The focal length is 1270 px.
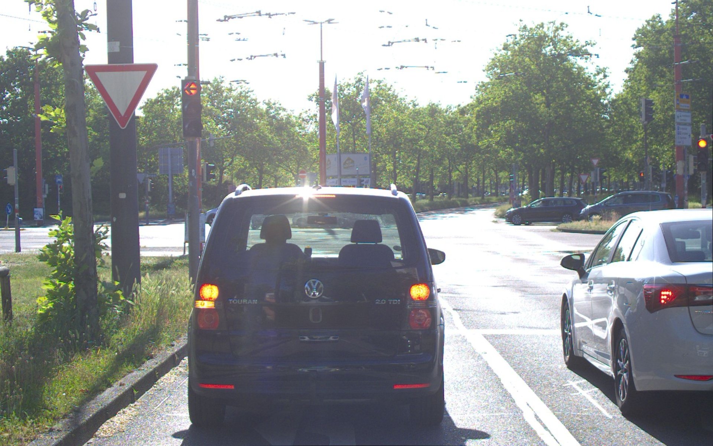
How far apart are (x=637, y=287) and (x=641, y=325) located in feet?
1.18

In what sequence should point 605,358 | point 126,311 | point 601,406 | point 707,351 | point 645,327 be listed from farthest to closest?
point 126,311
point 605,358
point 601,406
point 645,327
point 707,351

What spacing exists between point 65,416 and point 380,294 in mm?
2183

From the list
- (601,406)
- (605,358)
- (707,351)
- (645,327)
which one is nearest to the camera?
(707,351)

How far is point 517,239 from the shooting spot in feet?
151

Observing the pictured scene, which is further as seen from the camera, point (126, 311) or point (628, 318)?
point (126, 311)

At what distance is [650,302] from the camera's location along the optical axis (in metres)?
8.59

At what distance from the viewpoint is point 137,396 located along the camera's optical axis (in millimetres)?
9431

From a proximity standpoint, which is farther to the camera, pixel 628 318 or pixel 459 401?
pixel 459 401

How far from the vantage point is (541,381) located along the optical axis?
10933 mm

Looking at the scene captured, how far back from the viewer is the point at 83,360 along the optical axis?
417 inches

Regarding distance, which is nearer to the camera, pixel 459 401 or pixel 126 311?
pixel 459 401

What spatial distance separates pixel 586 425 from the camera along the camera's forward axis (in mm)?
8843

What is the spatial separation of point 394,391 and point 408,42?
23132 millimetres

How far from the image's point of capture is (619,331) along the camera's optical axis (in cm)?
946

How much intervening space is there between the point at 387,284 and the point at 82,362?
3.55 metres

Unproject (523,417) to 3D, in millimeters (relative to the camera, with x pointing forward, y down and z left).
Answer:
(8601, 1336, -1143)

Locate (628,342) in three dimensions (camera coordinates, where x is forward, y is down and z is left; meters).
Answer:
(9.33, 0.91, -2.01)

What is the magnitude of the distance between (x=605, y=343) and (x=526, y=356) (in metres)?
2.57

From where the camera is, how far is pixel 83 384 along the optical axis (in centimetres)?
945

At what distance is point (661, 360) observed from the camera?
27.5 feet

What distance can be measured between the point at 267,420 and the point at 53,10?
5.50 meters

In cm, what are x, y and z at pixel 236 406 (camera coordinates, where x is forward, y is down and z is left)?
(835, 122, 77)
